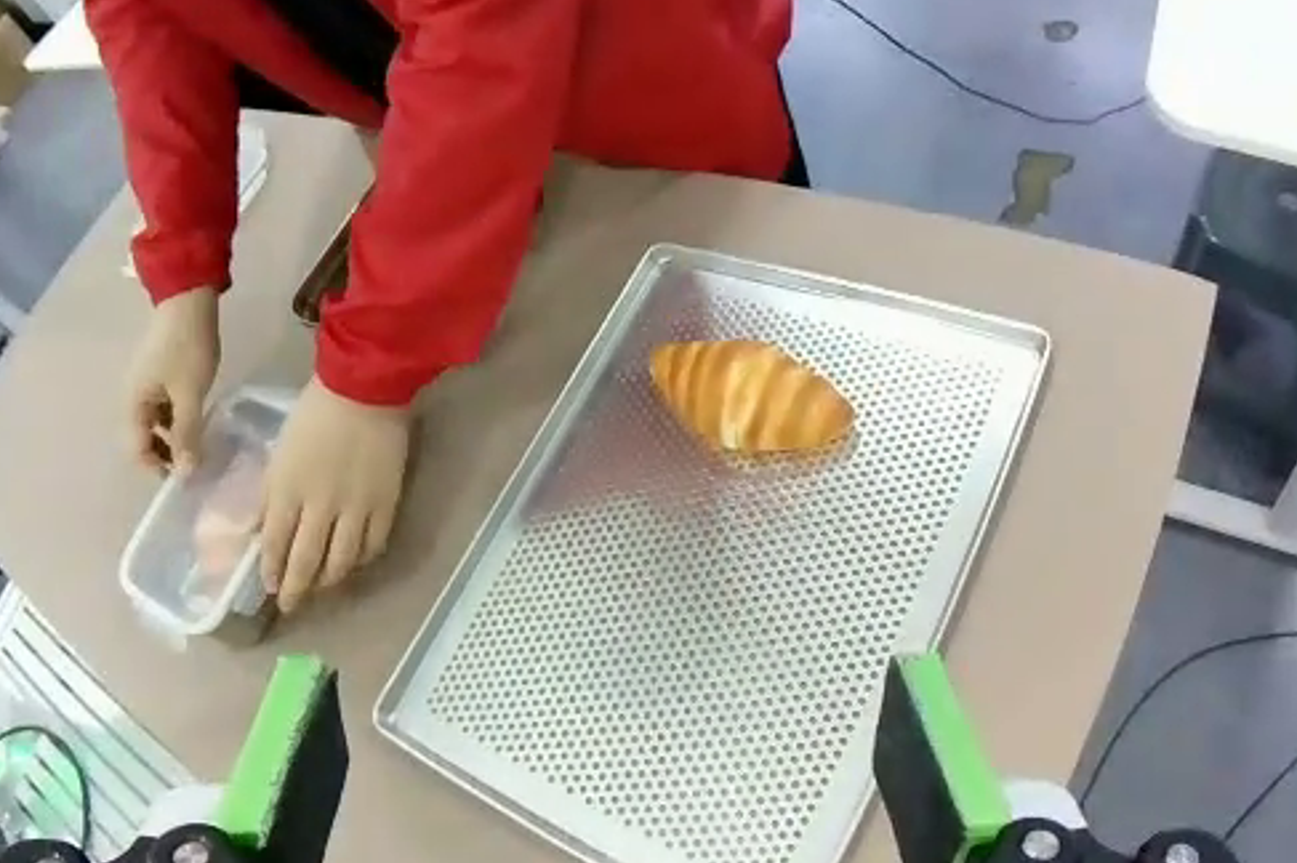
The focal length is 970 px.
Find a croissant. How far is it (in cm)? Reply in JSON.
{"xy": [741, 395], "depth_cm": 58.9}
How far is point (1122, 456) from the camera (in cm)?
52.2
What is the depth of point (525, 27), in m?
0.539
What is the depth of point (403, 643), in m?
0.635
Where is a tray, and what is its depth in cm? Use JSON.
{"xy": [645, 664], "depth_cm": 56.6}
